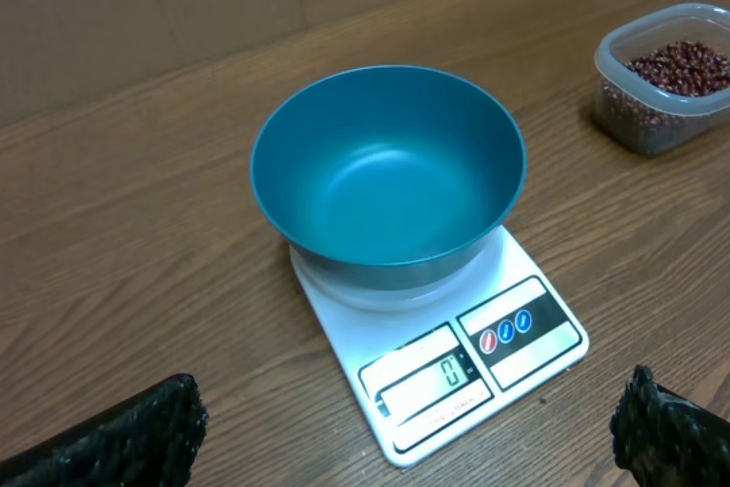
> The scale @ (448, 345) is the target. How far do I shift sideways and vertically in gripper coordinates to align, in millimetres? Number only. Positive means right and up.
20, -113
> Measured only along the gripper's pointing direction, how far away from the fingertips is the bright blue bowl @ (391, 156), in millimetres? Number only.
273
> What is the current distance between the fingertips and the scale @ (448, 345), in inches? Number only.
7.7
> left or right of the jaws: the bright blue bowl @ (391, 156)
left
